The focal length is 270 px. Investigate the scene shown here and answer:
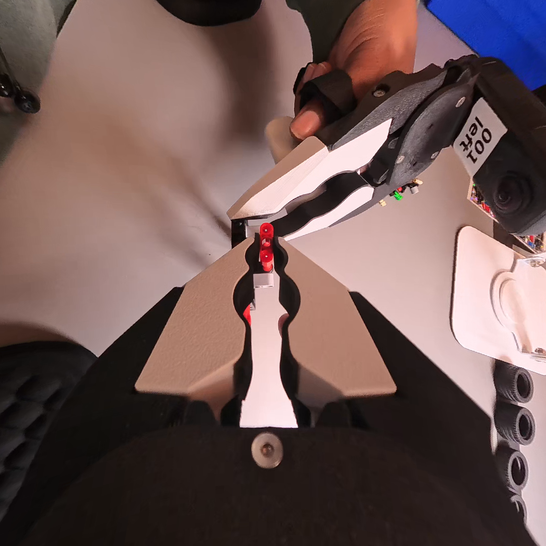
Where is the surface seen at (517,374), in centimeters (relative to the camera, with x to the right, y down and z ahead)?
(30.8, 12.7, 34.5)

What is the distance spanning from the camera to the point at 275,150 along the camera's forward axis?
0.16 meters

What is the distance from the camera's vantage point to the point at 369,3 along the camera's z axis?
0.16 metres

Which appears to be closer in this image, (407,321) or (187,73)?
(187,73)

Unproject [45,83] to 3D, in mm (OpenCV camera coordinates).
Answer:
(-174, -146, 196)

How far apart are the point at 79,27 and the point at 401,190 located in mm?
357

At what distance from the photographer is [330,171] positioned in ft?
0.49

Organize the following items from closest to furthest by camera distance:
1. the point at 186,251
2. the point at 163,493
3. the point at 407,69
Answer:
the point at 163,493
the point at 407,69
the point at 186,251

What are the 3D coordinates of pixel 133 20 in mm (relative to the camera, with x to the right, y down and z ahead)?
(-125, -227, 229)

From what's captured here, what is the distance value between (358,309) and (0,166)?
0.25 meters

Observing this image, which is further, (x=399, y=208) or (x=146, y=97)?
(x=399, y=208)

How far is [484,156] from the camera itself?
16.2 centimetres

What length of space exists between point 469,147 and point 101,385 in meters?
0.23

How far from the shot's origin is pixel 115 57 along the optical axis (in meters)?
0.22

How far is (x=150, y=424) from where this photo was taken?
2.28 inches

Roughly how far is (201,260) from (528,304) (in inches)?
18.23

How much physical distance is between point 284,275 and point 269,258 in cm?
3.7

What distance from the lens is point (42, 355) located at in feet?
0.55

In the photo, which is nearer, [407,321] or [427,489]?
[427,489]

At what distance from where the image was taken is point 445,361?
32.8cm

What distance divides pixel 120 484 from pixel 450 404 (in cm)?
6.9

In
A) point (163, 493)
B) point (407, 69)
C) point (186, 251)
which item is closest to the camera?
point (163, 493)

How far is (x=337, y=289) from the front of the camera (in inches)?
3.80
